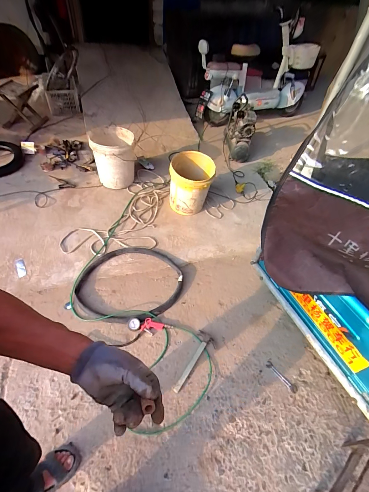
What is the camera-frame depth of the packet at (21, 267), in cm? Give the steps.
Opposite edges: (18, 259), (23, 277)
True size across the line of sight ≈ 11.6 cm
Size in pixels = √((23 - 18)² + (277 - 259)²) = 19 px
Focal length ≈ 250 px
Distance = focal length × true size / size in pixels = 250 × 11.6 / 19 = 152.6 cm
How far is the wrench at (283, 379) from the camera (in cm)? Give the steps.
Opposite edges: (266, 362), (296, 392)
True size across the line of sight ≈ 21.9 cm
Size in pixels = √((296 - 266)² + (392 - 362)²) = 42 px
Distance = focal length × true size / size in pixels = 250 × 21.9 / 42 = 130.4 cm
